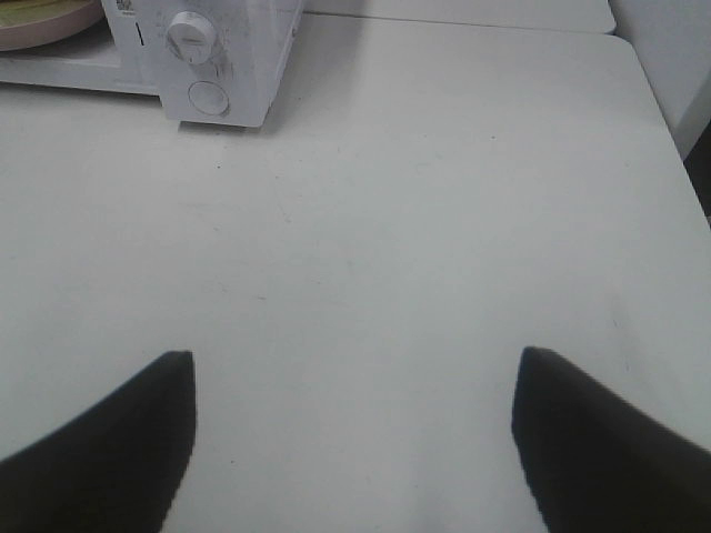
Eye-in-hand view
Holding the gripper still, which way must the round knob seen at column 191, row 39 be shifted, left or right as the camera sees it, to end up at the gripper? right
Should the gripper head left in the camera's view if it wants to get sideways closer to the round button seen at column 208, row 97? yes
